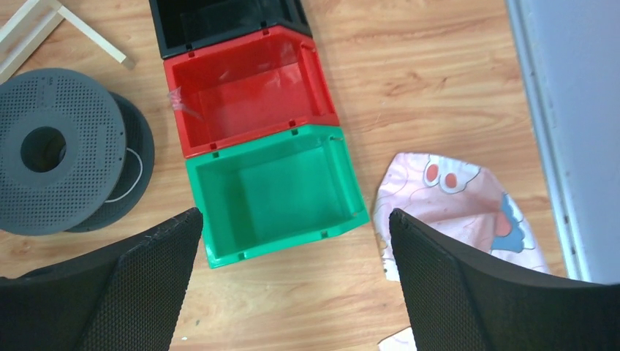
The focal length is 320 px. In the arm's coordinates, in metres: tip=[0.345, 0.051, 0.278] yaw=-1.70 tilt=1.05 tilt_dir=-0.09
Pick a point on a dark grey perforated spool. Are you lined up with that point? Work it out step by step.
Dark grey perforated spool: pixel (43, 149)
Going straight down, the gripper lands at: (314, 226)
Error right in the image ≈ -0.340 m
Error up in the image ≈ 0.091 m
Image right, in the arm's axes = (cos(yaw), sin(yaw)) = (cos(-1.70), sin(-1.70)) = (-0.129, -0.992)
Image up, in the arm's axes = (-sin(yaw), cos(yaw)) = (0.992, -0.129)
Move = error right × image right + error up × image up = -0.340 × (-0.129, -0.992) + 0.091 × (0.992, -0.129) = (0.134, 0.326) m
Target = tip + move = (0.345, 0.051) + (0.134, 0.326) = (0.479, 0.377) m
Distance to move = √(0.134² + 0.326²) = 0.352 m
Lined up (within 0.02 m)? 0.352 ≥ 0.02, so no
